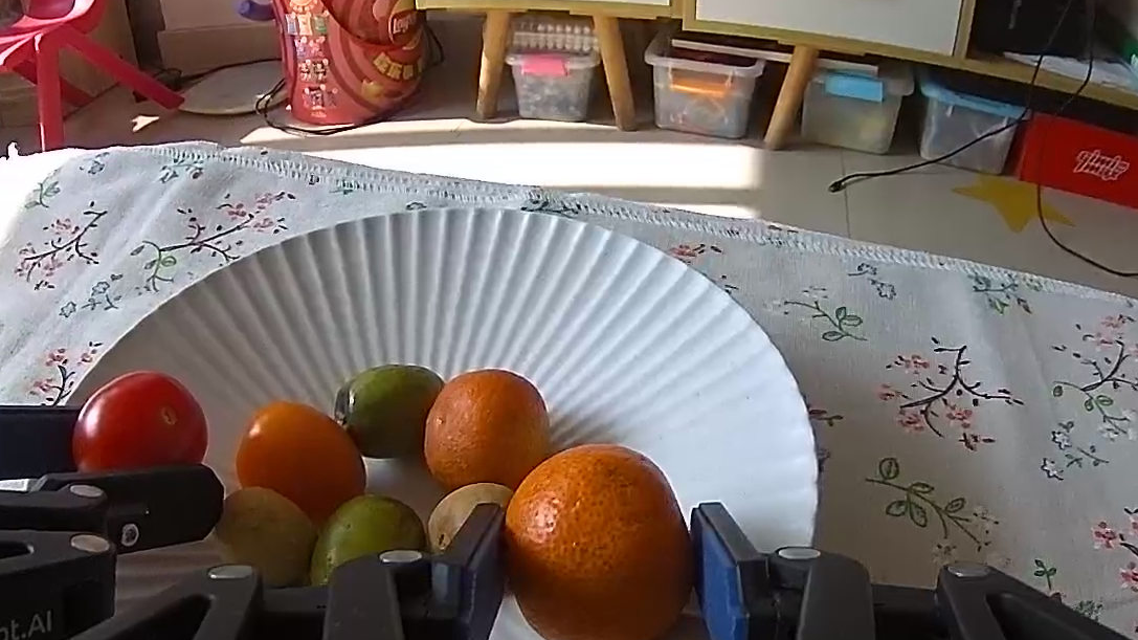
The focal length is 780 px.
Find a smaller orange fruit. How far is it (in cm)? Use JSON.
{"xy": [489, 429], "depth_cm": 19.5}
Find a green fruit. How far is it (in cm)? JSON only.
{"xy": [384, 405], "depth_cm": 21.2}
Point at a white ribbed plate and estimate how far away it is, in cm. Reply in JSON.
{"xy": [634, 349], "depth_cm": 23.0}
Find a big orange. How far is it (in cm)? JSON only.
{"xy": [600, 561], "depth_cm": 12.0}
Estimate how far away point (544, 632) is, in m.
0.13
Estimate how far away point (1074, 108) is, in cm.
97.9
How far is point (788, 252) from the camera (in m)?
0.32
